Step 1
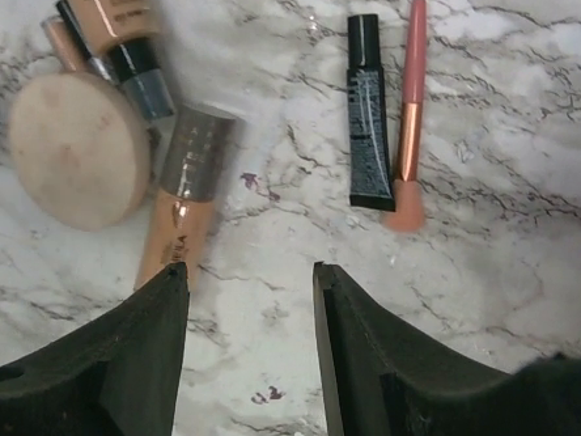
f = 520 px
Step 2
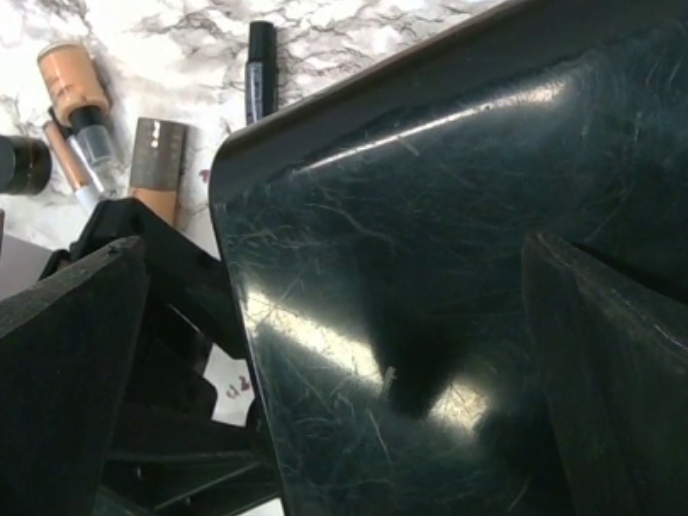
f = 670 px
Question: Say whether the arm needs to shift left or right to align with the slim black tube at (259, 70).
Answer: Left

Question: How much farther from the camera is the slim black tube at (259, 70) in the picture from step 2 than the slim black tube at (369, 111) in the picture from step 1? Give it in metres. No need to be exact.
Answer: 0.15 meters

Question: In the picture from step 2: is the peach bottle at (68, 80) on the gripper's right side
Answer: Nope

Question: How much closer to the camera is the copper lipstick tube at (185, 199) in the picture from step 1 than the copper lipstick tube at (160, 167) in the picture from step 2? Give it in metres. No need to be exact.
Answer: 0.16 meters

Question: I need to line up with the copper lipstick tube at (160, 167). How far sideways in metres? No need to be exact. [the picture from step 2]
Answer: Left 0.13 meters

